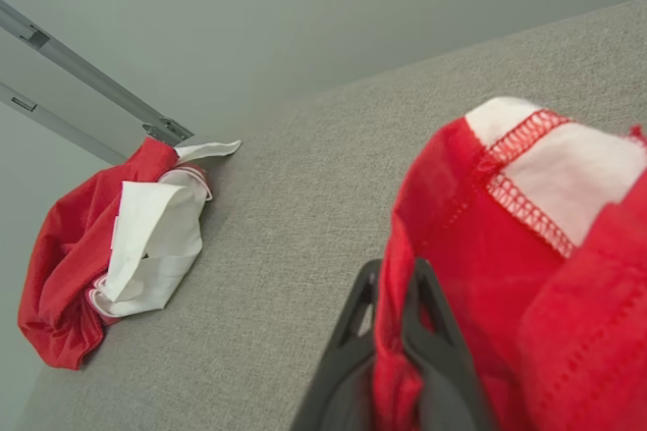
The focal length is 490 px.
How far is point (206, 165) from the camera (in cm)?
41.1
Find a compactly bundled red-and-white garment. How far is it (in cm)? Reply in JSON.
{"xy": [118, 243], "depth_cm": 31.8}
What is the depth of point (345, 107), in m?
0.33
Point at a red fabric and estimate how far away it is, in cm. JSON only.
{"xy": [61, 322], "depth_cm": 36.4}
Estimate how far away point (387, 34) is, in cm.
59.1
